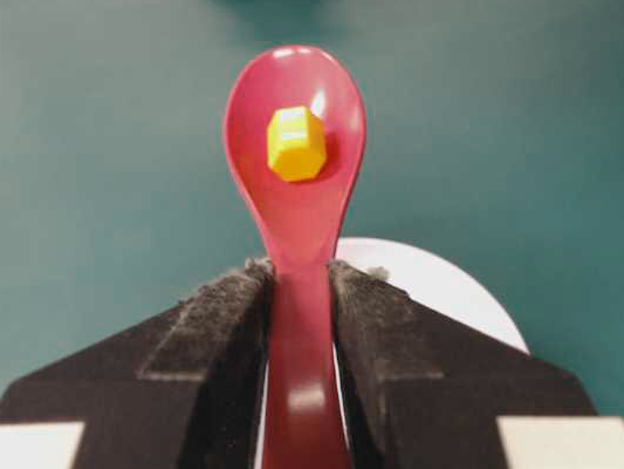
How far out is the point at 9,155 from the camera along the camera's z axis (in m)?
0.49

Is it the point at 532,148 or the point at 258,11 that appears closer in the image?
the point at 532,148

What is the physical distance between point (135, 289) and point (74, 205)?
7.5cm

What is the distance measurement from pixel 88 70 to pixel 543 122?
0.30 meters

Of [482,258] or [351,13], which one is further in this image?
[351,13]

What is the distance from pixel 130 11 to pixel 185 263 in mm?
224

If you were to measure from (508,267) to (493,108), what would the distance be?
4.47 inches

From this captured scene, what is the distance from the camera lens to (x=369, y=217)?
43.2 cm

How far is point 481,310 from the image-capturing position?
0.33 meters

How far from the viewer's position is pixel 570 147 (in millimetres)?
445

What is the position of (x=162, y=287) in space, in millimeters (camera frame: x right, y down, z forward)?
(-83, 30, 421)

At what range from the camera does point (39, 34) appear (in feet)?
1.80

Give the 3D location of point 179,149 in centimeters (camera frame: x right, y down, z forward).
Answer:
(-8.2, -5.3, 47.6)

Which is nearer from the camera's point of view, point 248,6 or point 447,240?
point 447,240

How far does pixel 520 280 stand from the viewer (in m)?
0.40

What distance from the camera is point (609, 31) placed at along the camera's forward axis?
0.49 metres

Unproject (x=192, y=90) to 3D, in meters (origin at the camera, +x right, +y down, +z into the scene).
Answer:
(-0.078, -0.094, 0.502)

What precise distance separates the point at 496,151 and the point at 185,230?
0.616ft

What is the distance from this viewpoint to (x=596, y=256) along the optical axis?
40.3 cm

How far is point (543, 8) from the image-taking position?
511 millimetres

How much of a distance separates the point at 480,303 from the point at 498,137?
161mm
